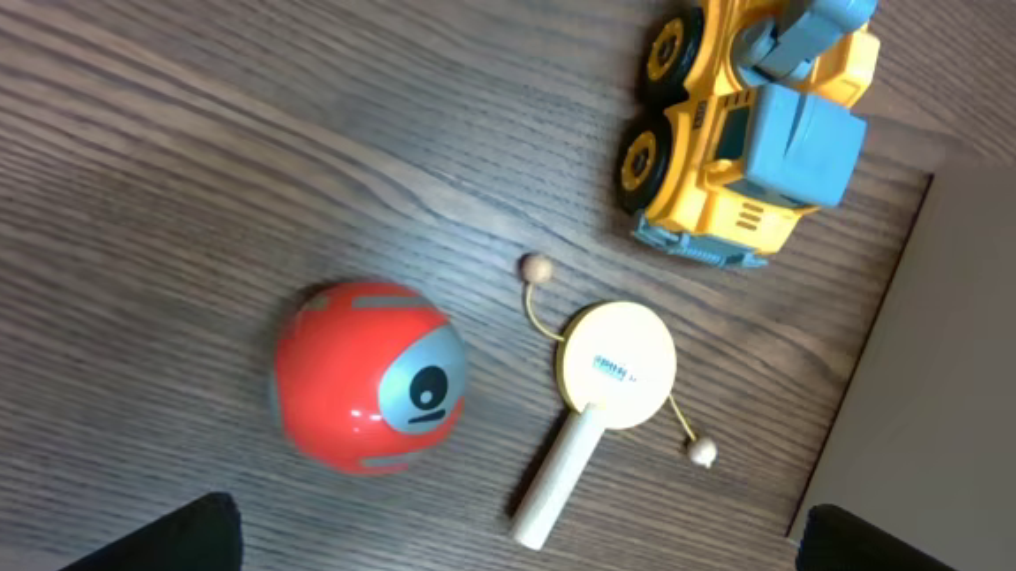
<question>In a mirror-image copy of this picture, where would the red ball be relative to the yellow toy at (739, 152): left or right?</question>
<answer>right</answer>
<question>To retreat from the yellow toy, should a gripper at the image's centre head left or right in the picture?</question>
<answer>left</answer>
